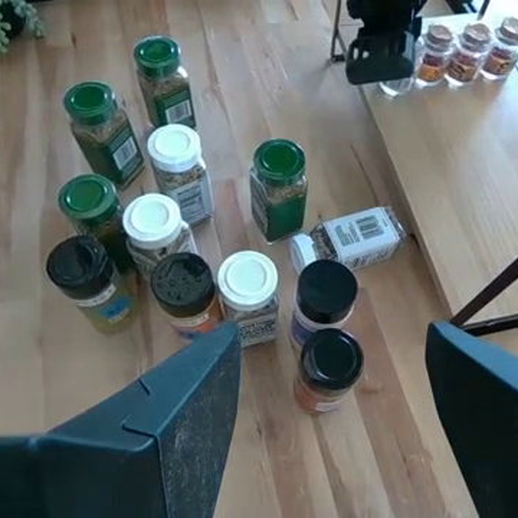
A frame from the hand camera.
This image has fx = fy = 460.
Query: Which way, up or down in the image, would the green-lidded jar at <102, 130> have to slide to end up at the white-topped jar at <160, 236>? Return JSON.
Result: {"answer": "down"}
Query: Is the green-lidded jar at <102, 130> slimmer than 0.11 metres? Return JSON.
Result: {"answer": true}
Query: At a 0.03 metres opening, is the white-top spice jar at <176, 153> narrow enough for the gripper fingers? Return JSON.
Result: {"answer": false}
